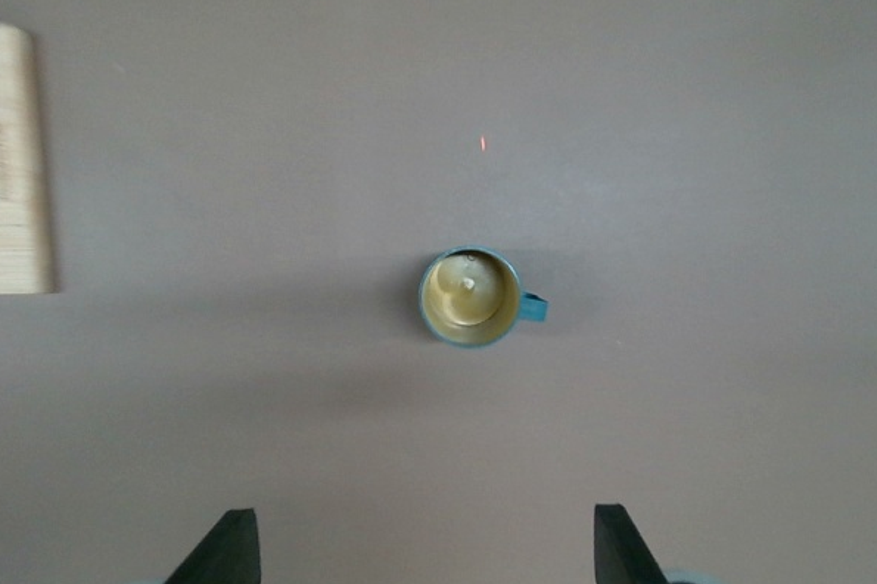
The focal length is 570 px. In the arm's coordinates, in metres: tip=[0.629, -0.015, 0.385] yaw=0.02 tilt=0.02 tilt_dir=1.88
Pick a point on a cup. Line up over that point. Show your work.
Cup: pixel (472, 298)
Going straight down, the gripper lands at: (451, 335)
Gap right in the image ~ 0.019 m
Gap up in the image ~ 0.032 m
Image right, in the arm's axes = (cos(yaw), sin(yaw)) = (cos(0.02), sin(0.02)) = (1.000, 0.020)
Image up, in the arm's axes = (-sin(yaw), cos(yaw)) = (-0.020, 1.000)
Move = gap right * image right + gap up * image up = 0.019 * (1.000, 0.020) + 0.032 * (-0.020, 1.000) = (0.018, 0.032) m
New position = tip + move = (0.629, -0.015) + (0.018, 0.032) = (0.647, 0.017) m
Length of the move = sqrt(0.018**2 + 0.032**2) = 0.037 m
Already lined up (within 0.02 m)? 0.037 >= 0.02, so no
